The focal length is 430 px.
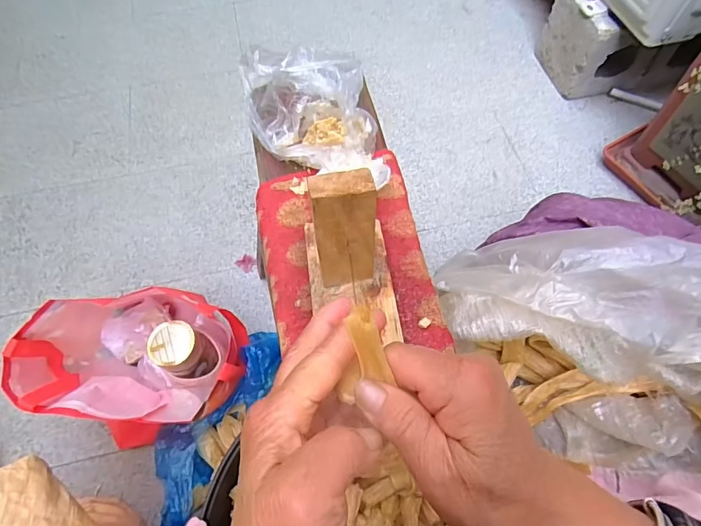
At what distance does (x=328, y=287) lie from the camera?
1.215 ft

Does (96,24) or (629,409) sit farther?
(96,24)

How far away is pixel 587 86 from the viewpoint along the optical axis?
40.82 inches

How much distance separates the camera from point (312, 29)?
4.050 feet

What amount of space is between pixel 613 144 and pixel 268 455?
3.473 ft

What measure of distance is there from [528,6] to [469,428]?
140.1 centimetres

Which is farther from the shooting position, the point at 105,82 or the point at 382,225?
the point at 105,82

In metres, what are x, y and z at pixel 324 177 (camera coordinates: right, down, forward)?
(-0.017, -0.055, 0.281)

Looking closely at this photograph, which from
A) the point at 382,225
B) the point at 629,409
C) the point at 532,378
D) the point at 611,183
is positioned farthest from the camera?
the point at 611,183

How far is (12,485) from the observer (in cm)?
41.5

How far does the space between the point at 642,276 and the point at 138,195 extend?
3.183 ft

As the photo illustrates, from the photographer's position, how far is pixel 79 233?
3.087ft

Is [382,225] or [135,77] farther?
[135,77]

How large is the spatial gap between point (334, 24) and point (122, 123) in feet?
2.104

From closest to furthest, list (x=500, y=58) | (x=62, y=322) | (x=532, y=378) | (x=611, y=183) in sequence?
1. (x=532, y=378)
2. (x=62, y=322)
3. (x=611, y=183)
4. (x=500, y=58)

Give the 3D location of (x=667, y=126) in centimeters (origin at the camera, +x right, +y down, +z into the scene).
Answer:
(61.2, -26.4, 83.6)

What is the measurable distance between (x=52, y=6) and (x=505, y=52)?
4.682 ft

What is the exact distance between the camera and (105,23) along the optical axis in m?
1.324

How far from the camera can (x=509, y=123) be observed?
104.4cm

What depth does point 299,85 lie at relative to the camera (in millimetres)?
418

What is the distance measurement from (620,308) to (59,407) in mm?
697

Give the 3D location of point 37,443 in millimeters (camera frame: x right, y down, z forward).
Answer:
(-539, 311, 745)

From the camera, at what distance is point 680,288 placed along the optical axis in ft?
1.367
